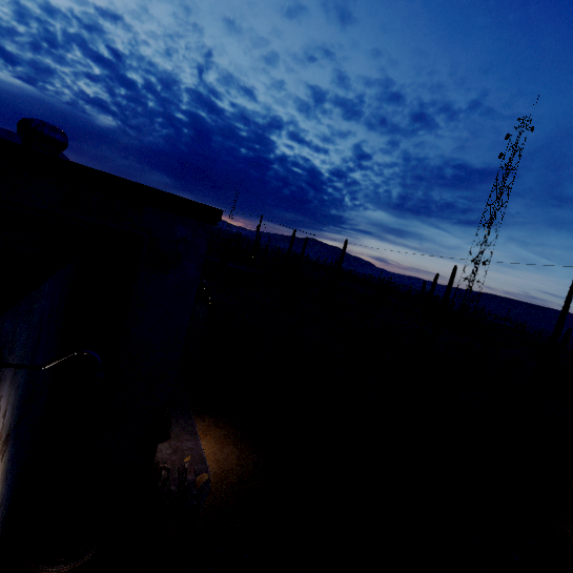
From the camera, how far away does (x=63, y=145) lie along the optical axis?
516cm

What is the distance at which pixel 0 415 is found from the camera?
89.2 inches

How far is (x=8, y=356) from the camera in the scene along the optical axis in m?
2.15

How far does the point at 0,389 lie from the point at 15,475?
2041 millimetres

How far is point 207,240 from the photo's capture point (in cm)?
522

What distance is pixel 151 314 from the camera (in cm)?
508

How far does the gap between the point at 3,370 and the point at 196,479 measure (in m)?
5.48

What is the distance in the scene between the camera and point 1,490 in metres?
2.86

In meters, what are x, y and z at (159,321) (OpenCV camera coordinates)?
(-2.06, 0.52, 5.14)

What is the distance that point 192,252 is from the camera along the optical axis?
516cm

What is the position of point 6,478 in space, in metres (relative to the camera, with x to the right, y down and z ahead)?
(-2.55, 1.70, 2.99)

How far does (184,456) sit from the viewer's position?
23.3 feet

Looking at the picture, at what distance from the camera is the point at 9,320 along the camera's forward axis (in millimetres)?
1988

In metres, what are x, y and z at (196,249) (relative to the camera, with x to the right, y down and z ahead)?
(-1.51, -0.57, 5.18)
